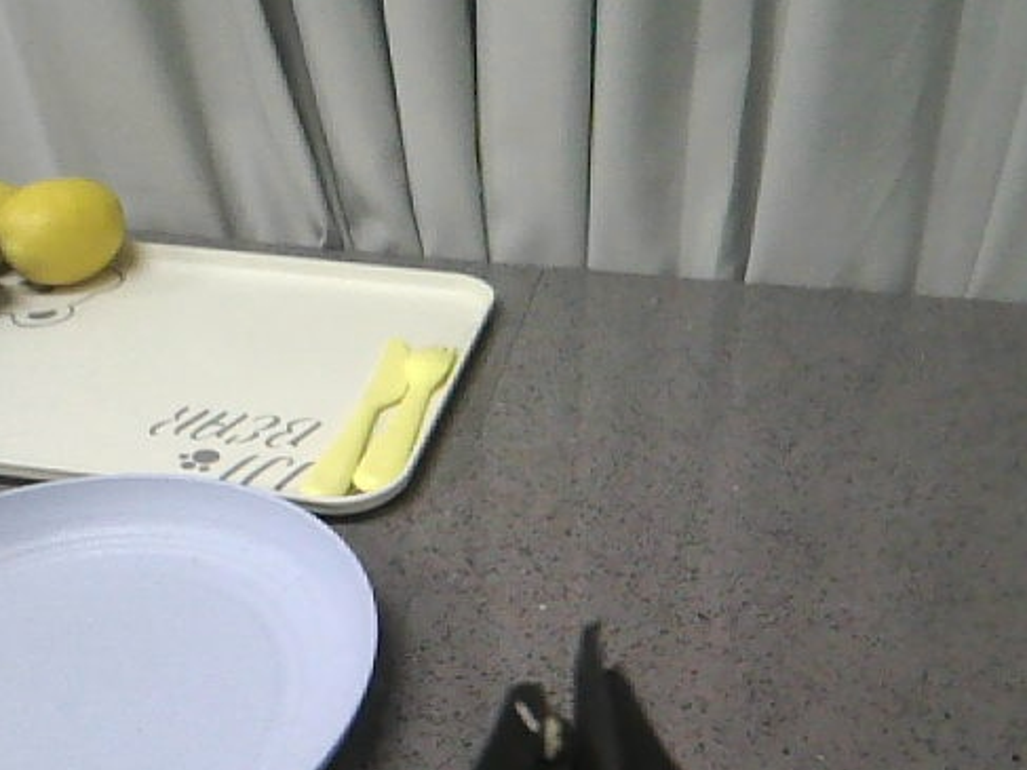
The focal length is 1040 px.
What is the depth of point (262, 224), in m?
0.768
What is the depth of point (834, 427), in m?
0.567
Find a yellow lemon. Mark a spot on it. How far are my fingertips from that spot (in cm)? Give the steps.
Where the fingertips would meet: pixel (576, 760), depth ~ 11.7 cm
Yellow lemon: pixel (62, 226), depth ~ 64.8 cm
Ahead = object depth - fingertip depth = 64.8 - 11.7 = 53.1 cm
Right of the fingertips ~ -30.5 cm
Down from the fingertips ~ -18.6 cm
Straight-line distance = sqrt(ahead**2 + right**2 + down**2) = sqrt(53.1**2 + (-30.5)**2 + (-18.6)**2) = 64.0 cm
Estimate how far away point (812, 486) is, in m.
0.519
